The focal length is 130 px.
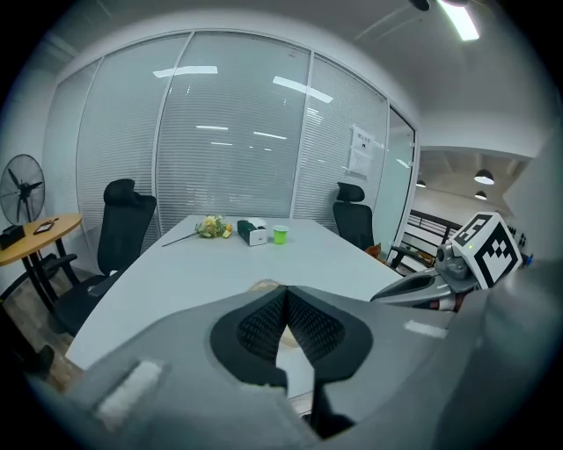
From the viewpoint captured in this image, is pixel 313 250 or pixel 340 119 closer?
pixel 313 250

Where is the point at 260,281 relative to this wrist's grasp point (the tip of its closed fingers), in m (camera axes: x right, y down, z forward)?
(-0.065, 0.097, 0.207)

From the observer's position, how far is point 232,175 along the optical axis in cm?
89.9

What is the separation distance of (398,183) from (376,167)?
0.719 meters

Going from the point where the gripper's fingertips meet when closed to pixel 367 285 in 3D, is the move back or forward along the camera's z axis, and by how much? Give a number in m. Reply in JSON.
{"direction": "forward", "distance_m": 0.276}

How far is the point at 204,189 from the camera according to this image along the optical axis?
864mm

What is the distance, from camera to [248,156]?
0.892 metres

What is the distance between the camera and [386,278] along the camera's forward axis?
420mm

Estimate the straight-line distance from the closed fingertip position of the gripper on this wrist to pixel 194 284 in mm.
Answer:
341

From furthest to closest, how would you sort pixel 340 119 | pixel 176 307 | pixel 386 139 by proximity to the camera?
pixel 386 139 → pixel 340 119 → pixel 176 307

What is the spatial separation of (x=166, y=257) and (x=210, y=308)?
0.498 meters

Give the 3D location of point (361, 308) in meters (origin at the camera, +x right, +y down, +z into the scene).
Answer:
(0.042, 0.047, 0.057)

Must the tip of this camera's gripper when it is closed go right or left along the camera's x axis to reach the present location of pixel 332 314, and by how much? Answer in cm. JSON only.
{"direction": "right", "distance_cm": 1.7}

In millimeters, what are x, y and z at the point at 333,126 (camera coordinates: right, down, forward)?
(459, -877, 1005)

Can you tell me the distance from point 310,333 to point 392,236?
267.9 cm

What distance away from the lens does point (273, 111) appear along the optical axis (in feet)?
2.729

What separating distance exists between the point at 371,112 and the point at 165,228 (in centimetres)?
233.4

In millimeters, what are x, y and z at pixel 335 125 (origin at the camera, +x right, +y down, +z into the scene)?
(478, -890, 1005)

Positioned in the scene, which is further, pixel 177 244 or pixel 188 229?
pixel 188 229

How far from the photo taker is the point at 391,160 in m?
1.408

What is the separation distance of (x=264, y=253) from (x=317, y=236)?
37.7 cm

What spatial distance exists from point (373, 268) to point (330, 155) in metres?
1.004

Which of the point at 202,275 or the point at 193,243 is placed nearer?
the point at 202,275

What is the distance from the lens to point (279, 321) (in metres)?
0.086

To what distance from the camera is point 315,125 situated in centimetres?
95.6

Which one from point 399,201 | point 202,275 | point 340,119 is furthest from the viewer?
point 399,201

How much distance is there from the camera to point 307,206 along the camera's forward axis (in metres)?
1.162
